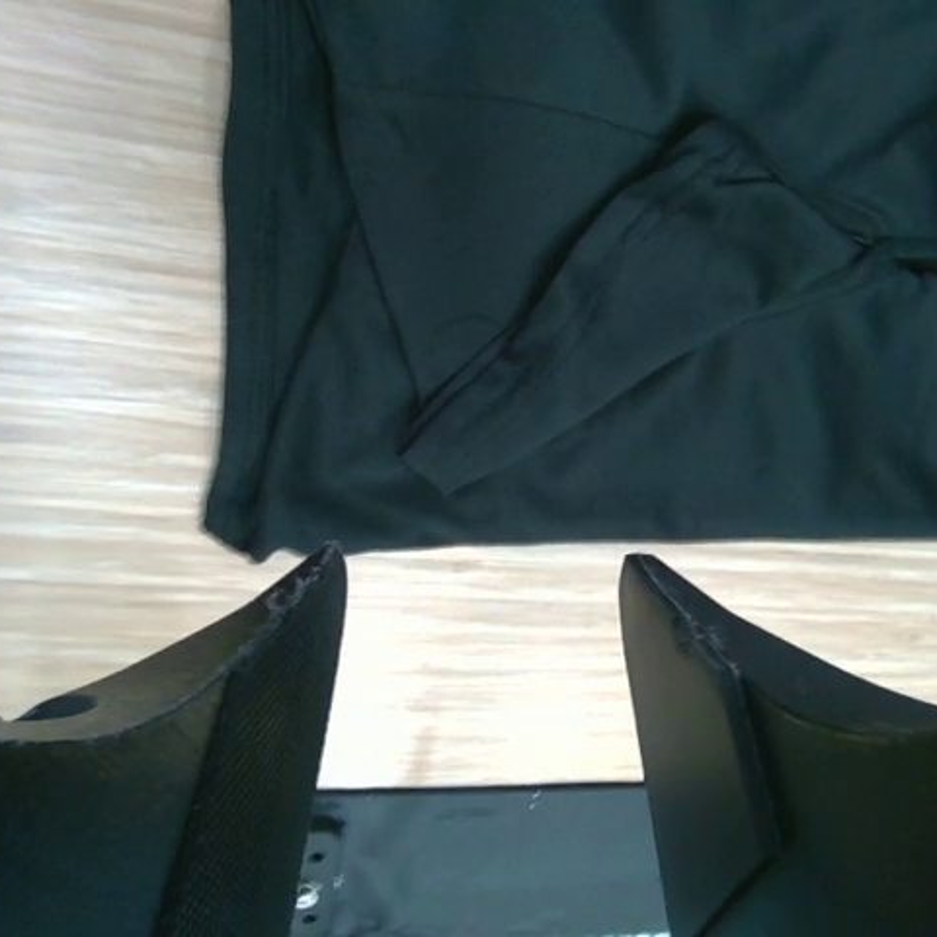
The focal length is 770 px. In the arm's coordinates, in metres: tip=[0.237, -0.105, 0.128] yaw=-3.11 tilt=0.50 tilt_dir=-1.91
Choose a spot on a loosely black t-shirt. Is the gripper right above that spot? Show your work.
Loosely black t-shirt: pixel (588, 268)
Going straight down, the gripper lands at: (424, 396)
Error right in the image ≈ 0.052 m
Error up in the image ≈ 0.039 m
Image right, in the arm's axes = (cos(yaw), sin(yaw)) = (cos(-3.11), sin(-3.11)) = (-1.000, -0.032)
Image up, in the arm's axes = (-sin(yaw), cos(yaw)) = (0.032, -1.000)
Move = error right × image right + error up × image up = 0.052 × (-1.000, -0.032) + 0.039 × (0.032, -1.000) = (-0.051, -0.041) m
New position = tip + move = (0.237, -0.105) + (-0.051, -0.041) = (0.186, -0.146) m
Distance to move = √((-0.051)² + (-0.041)²) = 0.065 m
Lined up (within 0.02 m)? 0.065 ≥ 0.02, so no
